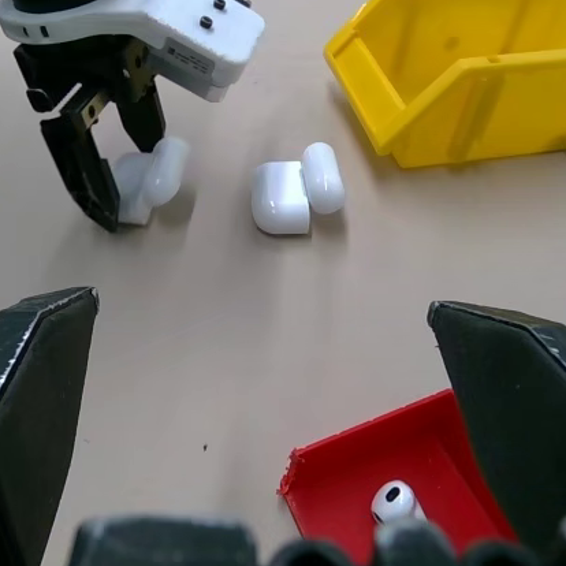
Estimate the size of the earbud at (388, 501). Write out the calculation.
True span ~ 1.6 cm
Opposite edges: (372, 504), (416, 498)
Apparent span = sqrt((416 - 372)**2 + (504 - 498)**2) = 44 px
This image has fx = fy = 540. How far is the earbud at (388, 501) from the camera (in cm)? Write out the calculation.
Distance from the camera = focal length * true span / apparent span = 540 * 1.6 / 44 = 19.6 cm
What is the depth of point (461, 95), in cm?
29.0
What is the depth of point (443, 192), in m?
0.32
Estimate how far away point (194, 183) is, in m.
0.33
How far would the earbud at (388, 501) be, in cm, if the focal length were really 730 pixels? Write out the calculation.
Distance from the camera = focal length * true span / apparent span = 730 * 1.6 / 44 = 26.5 cm
